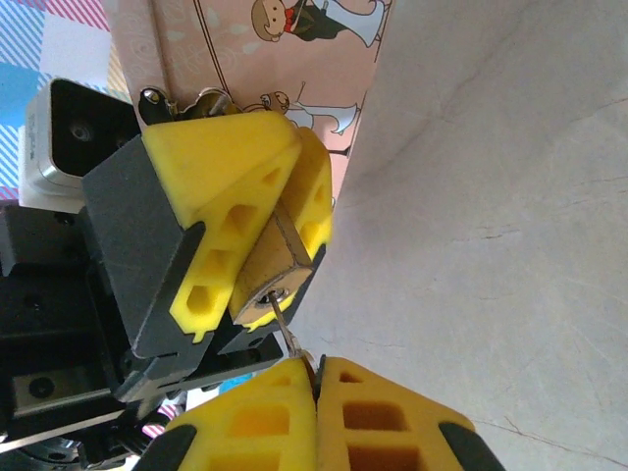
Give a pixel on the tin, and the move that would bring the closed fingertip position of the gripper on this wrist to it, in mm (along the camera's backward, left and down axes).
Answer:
(314, 69), offset (-34, 0, -91)

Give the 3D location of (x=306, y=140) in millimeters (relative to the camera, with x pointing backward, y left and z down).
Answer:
(-115, 1, -29)

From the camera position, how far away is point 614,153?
134mm

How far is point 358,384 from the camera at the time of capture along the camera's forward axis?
0.252ft

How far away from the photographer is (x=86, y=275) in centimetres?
12.2

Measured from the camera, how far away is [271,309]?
116mm

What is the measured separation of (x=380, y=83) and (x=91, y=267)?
208mm

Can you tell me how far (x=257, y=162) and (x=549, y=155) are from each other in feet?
0.407

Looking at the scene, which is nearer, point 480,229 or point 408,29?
point 480,229

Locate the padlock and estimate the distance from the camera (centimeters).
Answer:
(267,282), 10.2 centimeters

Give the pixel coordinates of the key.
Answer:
(286, 332)

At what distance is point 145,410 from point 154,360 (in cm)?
5.0

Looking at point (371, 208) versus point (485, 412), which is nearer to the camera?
point (485, 412)

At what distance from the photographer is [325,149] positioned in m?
0.113

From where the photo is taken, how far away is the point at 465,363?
178mm

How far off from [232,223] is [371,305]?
16.1cm

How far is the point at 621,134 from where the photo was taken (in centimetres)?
13.2

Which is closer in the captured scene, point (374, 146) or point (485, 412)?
point (485, 412)

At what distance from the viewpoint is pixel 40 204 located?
14.9 centimetres

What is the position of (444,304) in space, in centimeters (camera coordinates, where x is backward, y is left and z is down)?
(-19.2, -6.7, 3.4)
